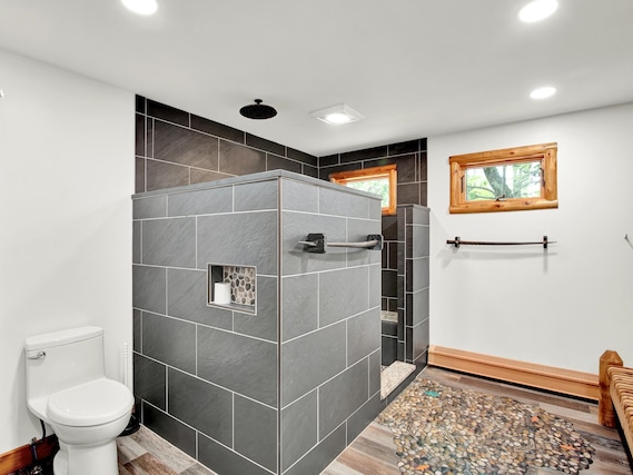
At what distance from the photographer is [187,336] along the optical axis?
2.04 m

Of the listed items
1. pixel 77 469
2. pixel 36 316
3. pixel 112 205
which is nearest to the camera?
pixel 77 469

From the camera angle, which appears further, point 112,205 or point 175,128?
point 175,128

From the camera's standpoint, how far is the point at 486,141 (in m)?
3.37

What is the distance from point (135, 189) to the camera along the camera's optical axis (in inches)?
97.9

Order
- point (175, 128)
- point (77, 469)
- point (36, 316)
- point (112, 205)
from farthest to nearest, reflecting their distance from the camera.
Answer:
point (175, 128), point (112, 205), point (36, 316), point (77, 469)

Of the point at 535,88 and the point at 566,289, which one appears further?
the point at 566,289

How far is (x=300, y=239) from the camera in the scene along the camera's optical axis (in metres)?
1.74

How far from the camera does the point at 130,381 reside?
242 cm

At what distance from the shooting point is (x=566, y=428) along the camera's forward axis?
243 centimetres

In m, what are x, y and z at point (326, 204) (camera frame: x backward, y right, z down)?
(-1.95, 0.05, -0.19)

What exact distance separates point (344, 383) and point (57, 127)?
243 cm

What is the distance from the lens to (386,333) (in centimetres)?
344

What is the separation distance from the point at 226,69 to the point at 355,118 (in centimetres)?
128

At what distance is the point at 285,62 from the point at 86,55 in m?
1.20

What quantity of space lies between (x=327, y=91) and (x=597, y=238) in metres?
2.54

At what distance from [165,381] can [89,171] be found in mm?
1495

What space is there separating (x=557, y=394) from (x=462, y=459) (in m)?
1.53

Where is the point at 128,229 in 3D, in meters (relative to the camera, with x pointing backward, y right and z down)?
(-2.42, -1.39, -0.06)

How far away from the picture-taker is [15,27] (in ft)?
5.59

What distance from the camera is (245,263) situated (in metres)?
1.76

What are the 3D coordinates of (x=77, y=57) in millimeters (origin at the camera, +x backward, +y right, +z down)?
(-1995, -1463, -1101)

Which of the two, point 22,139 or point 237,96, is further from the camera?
point 237,96
